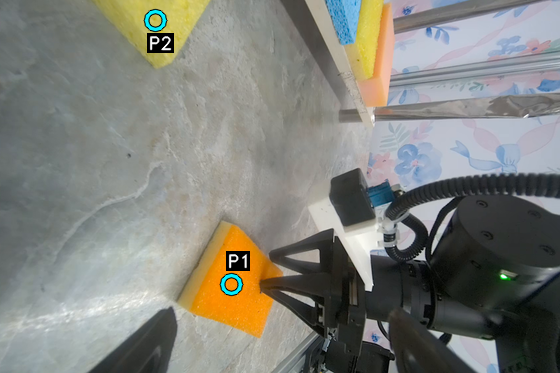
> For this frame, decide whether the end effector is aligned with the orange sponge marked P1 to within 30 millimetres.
Nope
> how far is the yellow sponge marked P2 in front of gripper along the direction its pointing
90 millimetres
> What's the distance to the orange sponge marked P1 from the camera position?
194 millimetres
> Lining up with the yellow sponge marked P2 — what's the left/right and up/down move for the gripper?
Left: 68 millimetres / up: 113 millimetres
